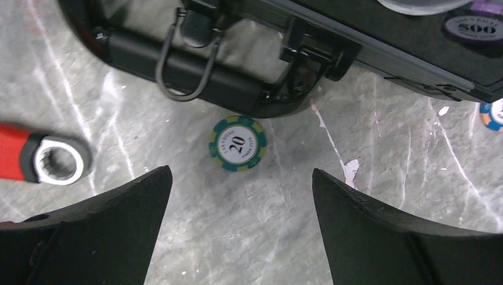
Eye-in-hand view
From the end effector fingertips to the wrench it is 132mm.
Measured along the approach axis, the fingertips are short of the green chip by 34mm.
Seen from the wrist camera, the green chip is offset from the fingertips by 3mm left.
